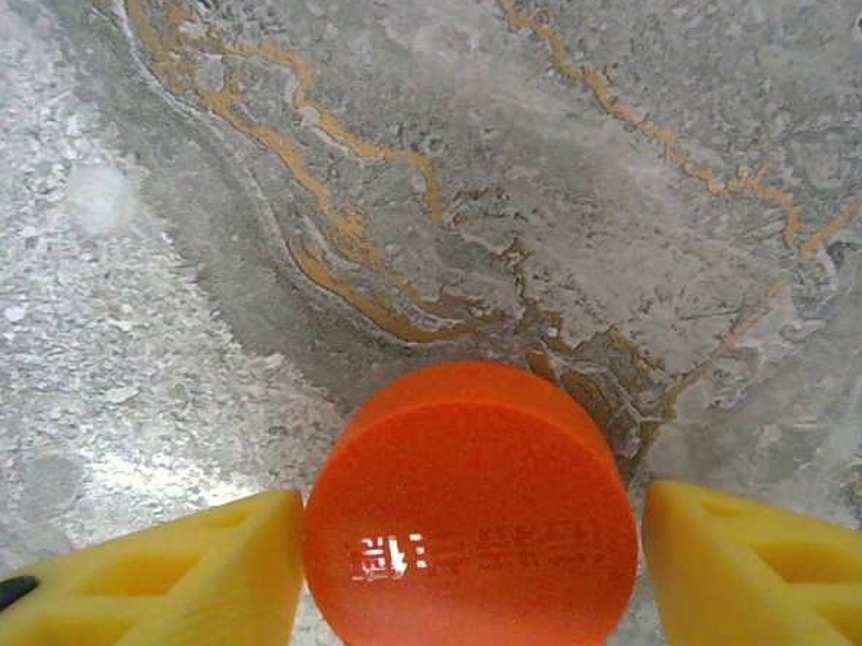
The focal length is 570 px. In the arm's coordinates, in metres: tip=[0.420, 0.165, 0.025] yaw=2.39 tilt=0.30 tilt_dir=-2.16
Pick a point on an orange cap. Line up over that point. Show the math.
Orange cap: pixel (468, 515)
Spot straight below the gripper: (475, 512)
Gap right in the picture ≈ -0.001 m
Gap up in the picture ≈ 0.005 m
Picture right, in the arm's axes = (cos(yaw), sin(yaw)) = (cos(2.39), sin(2.39)) = (-0.731, 0.683)
Picture up, in the arm's axes = (-sin(yaw), cos(yaw)) = (-0.683, -0.731)
Move = gap right × picture right + gap up × picture up = -0.001 × (-0.731, 0.683) + 0.005 × (-0.683, -0.731) = (-0.003, -0.004) m
Goal = tip + move = (0.420, 0.165) + (-0.003, -0.004) = (0.417, 0.161) m
Distance to move = √((-0.003)² + (-0.004)²) = 0.005 m
Already lined up (within 0.02 m)? 0.005 < 0.02, so yes
